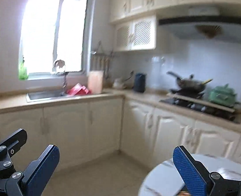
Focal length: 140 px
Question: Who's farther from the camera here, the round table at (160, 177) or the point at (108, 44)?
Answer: The point at (108, 44).

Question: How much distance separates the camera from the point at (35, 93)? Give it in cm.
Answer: 120.5 centimetres.

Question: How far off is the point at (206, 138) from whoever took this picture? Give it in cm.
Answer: 82.0 centimetres.

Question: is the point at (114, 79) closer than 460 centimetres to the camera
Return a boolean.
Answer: True

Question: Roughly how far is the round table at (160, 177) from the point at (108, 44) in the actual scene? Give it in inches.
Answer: 71.7 inches.

